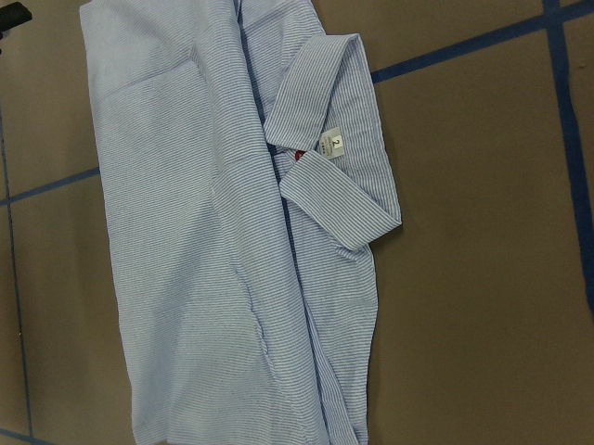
<question>Could you estimate how far the shirt at x=204, y=231 is from the camera? Give it in centimeters. A rough figure will do. Return JSON.</question>
<answer>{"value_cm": 45}</answer>
<question>Find the distance between the surface at x=557, y=320 and the camera. Give it in centimeters. A rough figure will do. Return JSON.</question>
<answer>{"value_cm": 29}</answer>
<question>I want to know how far the surface at x=192, y=198 is from the camera. Give it in centimeters. A rough figure will do. Return JSON.</question>
<answer>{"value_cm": 46}</answer>
<question>Is the distance from the camera to the surface at x=201, y=69 greater than the distance to the surface at x=35, y=405? Return JSON.</question>
<answer>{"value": false}</answer>
<question>Need depth of the surface at x=192, y=261 from the camera. Give it in centimeters. A rough figure will do. Return JSON.</question>
<answer>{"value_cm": 46}</answer>
<question>Give me the depth of the surface at x=356, y=405. Give it in centimeters. A rough figure will do. Return JSON.</question>
<answer>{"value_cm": 37}</answer>
